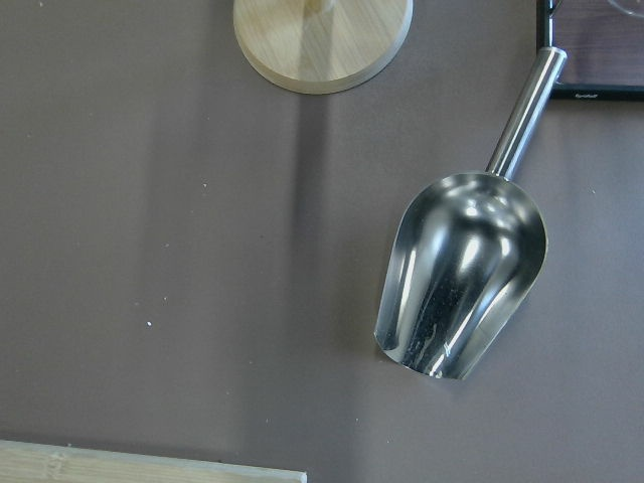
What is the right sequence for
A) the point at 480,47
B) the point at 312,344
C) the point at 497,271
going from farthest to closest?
the point at 480,47
the point at 312,344
the point at 497,271

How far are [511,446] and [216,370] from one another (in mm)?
222

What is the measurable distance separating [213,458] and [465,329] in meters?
0.208

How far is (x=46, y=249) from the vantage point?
1.278 feet

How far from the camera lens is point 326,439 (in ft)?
1.121

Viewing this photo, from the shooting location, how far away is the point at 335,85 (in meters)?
0.379

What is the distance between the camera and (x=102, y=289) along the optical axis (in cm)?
37.9

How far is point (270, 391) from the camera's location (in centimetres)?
35.1

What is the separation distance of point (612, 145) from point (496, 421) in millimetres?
225

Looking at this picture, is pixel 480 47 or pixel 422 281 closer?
pixel 422 281

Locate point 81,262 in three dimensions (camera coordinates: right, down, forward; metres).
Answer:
(-0.200, 0.018, 0.384)

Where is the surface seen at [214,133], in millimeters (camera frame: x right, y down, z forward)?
(-91, -90, 390)

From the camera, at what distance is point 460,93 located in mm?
374

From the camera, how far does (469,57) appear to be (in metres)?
0.378

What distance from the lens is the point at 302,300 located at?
1.182ft

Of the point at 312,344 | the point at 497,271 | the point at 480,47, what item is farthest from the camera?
the point at 480,47

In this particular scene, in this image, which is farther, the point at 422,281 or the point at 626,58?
the point at 626,58

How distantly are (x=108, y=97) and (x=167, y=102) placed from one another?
5.5 cm

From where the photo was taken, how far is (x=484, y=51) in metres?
0.377

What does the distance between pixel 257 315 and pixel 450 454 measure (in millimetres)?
173

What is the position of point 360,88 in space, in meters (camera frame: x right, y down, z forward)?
(0.031, -0.125, 0.383)

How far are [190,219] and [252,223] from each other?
0.169 ft

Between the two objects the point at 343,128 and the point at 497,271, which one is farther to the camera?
the point at 343,128
